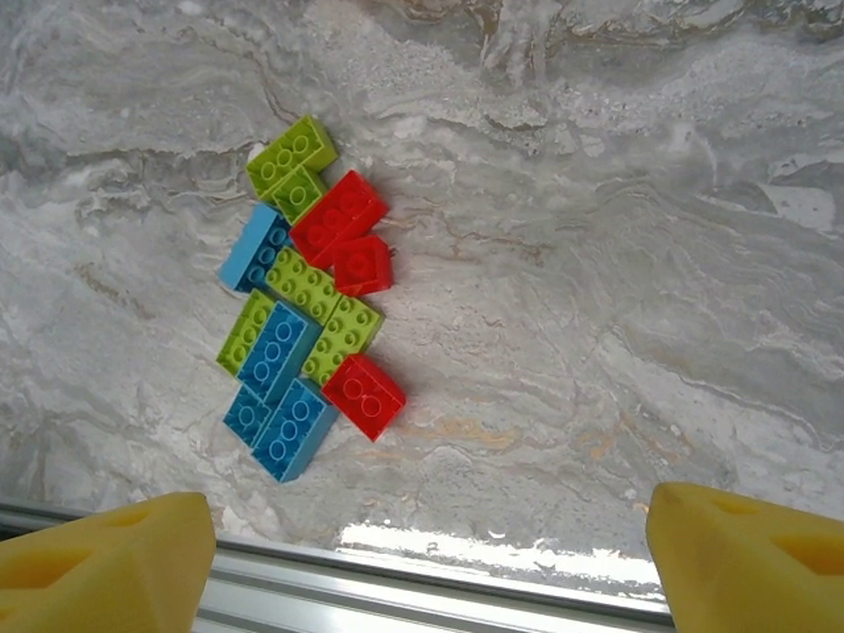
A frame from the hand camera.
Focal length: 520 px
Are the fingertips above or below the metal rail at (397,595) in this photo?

above

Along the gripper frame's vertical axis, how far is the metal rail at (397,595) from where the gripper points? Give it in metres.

down: 0.22

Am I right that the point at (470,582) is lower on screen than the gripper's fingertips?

yes

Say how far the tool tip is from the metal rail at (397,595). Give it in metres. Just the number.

0.27

